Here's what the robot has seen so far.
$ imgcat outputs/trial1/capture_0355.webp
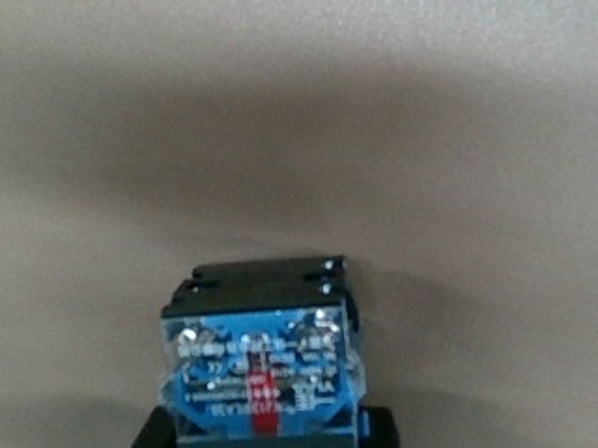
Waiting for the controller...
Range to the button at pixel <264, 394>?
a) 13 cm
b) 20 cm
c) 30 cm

a) 13 cm

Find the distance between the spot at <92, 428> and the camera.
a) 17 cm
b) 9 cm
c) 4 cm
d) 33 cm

a) 17 cm

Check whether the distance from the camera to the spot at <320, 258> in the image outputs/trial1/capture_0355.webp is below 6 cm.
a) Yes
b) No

b) No

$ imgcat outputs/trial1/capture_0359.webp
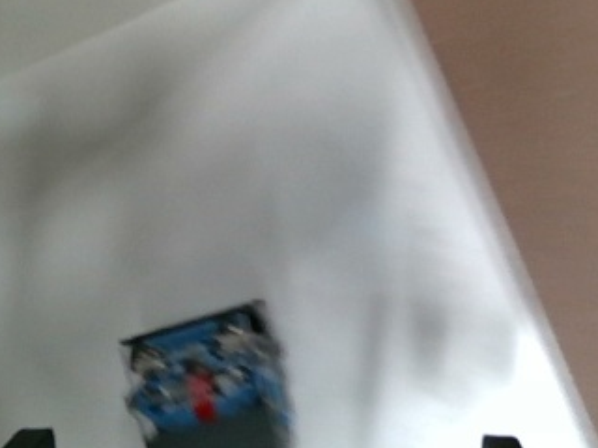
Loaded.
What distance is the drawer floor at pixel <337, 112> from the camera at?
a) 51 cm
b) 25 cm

b) 25 cm

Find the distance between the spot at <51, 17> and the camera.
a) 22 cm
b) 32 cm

a) 22 cm

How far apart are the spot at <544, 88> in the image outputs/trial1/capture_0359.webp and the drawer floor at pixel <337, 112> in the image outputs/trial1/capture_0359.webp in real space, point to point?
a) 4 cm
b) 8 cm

b) 8 cm

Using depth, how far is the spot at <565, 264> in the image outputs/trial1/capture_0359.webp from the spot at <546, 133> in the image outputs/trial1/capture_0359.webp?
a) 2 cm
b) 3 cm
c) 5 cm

c) 5 cm

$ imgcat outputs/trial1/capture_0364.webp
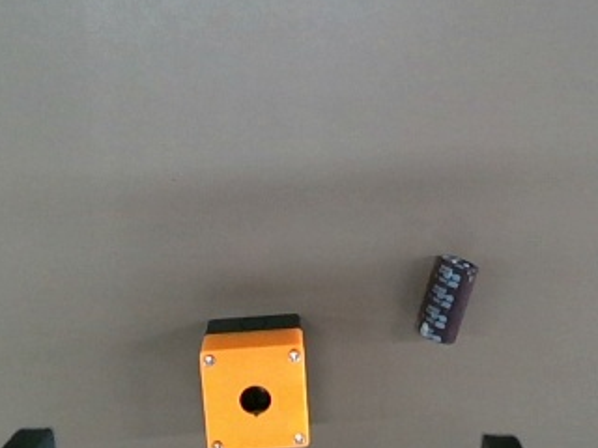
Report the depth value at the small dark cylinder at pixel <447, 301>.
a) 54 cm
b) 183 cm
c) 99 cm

a) 54 cm

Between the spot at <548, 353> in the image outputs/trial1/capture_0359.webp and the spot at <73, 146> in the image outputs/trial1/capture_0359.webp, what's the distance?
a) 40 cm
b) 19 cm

b) 19 cm

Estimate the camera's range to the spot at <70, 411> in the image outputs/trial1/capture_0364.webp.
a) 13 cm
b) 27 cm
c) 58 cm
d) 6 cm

c) 58 cm

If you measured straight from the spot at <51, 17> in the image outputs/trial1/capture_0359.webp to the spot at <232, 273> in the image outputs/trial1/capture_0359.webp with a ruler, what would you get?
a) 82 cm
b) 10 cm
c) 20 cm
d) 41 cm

b) 10 cm

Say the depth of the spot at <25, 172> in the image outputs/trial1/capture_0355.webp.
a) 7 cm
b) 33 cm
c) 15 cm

c) 15 cm

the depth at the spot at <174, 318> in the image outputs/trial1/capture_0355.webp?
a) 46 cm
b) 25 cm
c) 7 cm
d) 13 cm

d) 13 cm

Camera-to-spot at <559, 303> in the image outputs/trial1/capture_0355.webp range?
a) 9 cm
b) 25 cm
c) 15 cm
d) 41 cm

c) 15 cm

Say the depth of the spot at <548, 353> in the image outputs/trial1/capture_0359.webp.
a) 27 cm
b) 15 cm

a) 27 cm

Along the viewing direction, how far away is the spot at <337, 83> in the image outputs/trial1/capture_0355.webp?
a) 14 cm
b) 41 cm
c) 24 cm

a) 14 cm

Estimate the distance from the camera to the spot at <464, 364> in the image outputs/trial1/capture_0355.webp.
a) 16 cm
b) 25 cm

a) 16 cm

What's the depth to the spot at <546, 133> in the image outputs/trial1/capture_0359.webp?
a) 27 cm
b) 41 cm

a) 27 cm

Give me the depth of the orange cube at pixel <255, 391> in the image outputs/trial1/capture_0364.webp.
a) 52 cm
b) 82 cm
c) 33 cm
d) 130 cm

a) 52 cm

